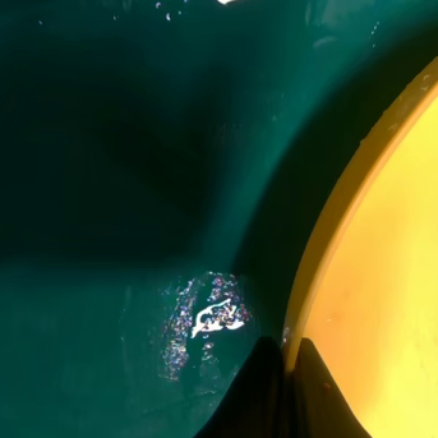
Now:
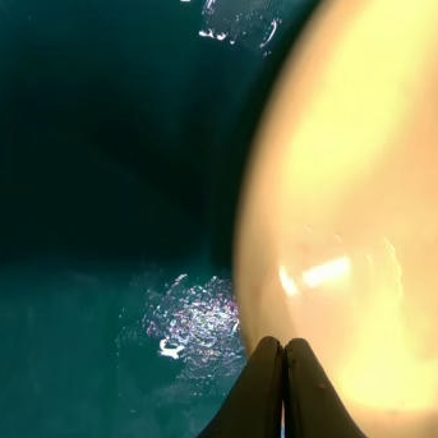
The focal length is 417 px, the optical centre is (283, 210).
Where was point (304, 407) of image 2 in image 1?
on the gripper
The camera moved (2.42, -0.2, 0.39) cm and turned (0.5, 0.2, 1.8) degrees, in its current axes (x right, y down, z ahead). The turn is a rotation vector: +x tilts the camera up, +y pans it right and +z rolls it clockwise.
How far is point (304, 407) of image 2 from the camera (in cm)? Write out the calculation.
Same point in image 1: it moves with the camera, so can't triangulate
Estimated depth ≈ 6.3 cm
